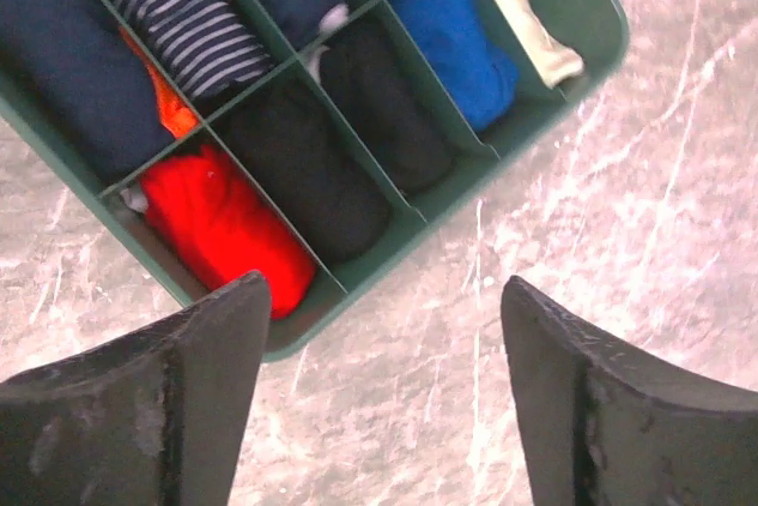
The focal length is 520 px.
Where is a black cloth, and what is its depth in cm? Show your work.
Pixel: (365, 83)
Edge pixels: (340, 34), (426, 188)
Span in pixels = sqrt((426 - 340)^2 + (188 - 34)^2) = 176 px
Physical span: about 10.2 cm
Distance from the camera = focal length * physical span / span in pixels = 520 * 10.2 / 176 = 30.1 cm
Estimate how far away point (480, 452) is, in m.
0.409
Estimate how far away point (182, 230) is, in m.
0.271
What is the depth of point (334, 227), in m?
0.295
